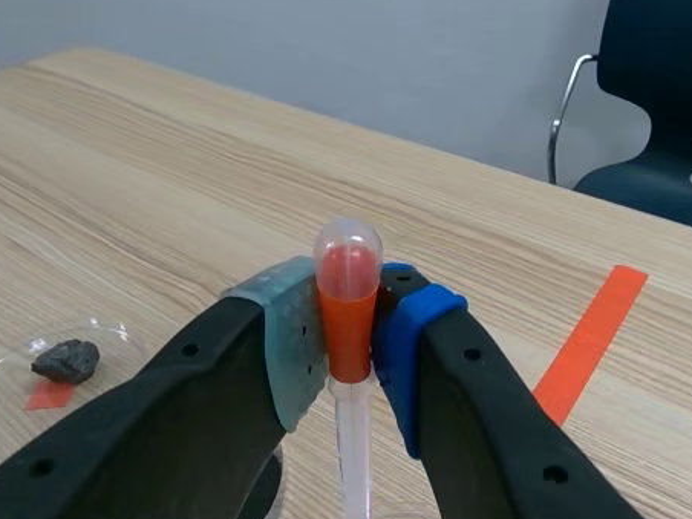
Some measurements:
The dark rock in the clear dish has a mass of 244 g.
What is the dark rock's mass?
244 g
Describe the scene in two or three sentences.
A gripper with black fingers holds a clear plastic dropper with an orange band over a light wood-grain table. A dark rock sits in a clear dish on the left, and a strip of red-orange tape is stuck to the table on the right. A dark chair stands in the background by a plain grey wall.
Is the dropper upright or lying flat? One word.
Upright
What depth would a depth sensor at the camera report for pixel (359, 57)?
approximately 97.6 cm
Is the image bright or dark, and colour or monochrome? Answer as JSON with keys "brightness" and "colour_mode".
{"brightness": "bright", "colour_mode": "colour"}
